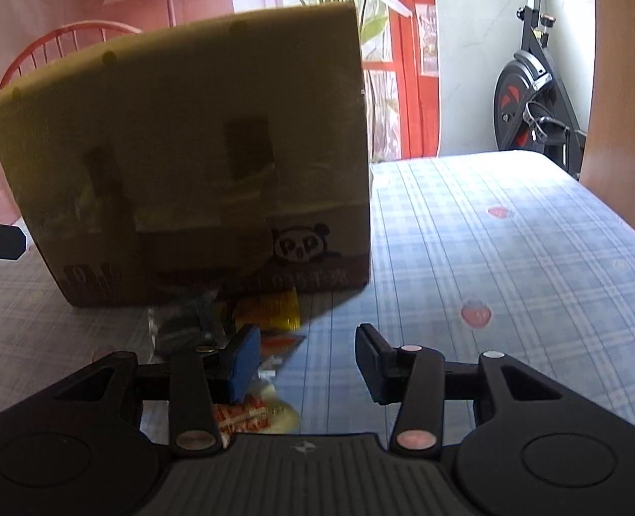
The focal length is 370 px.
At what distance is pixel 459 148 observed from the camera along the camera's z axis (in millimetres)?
1601

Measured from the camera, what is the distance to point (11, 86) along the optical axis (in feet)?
0.616

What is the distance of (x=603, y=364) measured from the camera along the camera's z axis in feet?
0.650

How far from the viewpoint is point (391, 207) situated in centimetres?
40.2

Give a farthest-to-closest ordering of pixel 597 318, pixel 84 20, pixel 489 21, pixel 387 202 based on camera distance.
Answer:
1. pixel 489 21
2. pixel 84 20
3. pixel 387 202
4. pixel 597 318

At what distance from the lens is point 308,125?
0.220 metres

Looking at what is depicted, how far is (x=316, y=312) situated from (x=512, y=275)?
6.53 inches

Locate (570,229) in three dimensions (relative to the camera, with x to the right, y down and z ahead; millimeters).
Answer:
(261, -26, 324)

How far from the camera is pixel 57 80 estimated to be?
7.34 inches

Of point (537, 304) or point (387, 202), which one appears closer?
point (537, 304)

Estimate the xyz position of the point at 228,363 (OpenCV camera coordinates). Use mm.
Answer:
(-23, 28, 95)

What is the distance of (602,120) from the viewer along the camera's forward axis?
15.00 inches

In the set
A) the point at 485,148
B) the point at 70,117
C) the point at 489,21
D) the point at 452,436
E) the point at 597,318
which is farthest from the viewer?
the point at 485,148

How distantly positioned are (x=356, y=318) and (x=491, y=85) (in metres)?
1.573

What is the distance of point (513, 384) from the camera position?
0.254 feet

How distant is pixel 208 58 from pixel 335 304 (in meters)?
0.198

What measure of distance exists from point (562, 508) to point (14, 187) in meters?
0.361

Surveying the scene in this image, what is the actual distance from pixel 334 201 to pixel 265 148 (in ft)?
0.194

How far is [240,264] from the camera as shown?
10.94 inches

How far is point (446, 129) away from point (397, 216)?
138.5cm

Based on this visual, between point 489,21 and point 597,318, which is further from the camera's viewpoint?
point 489,21

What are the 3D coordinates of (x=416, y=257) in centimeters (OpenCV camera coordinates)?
(8.7, 0.0, 32.5)

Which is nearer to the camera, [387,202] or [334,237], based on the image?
[334,237]
